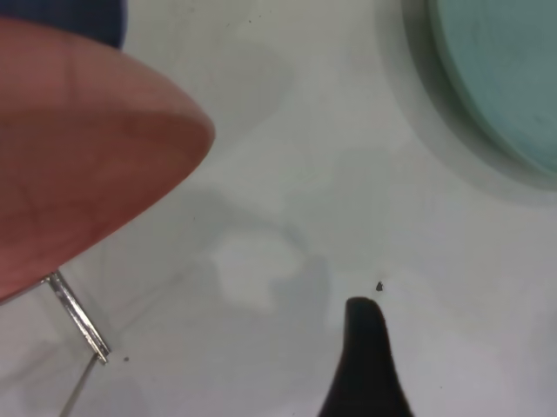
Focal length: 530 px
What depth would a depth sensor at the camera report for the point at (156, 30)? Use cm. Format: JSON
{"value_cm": 24.7}
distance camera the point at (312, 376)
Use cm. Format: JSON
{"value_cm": 26.5}
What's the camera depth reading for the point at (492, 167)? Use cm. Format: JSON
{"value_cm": 30.7}
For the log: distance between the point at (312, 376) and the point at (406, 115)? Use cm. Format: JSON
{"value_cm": 14.6}
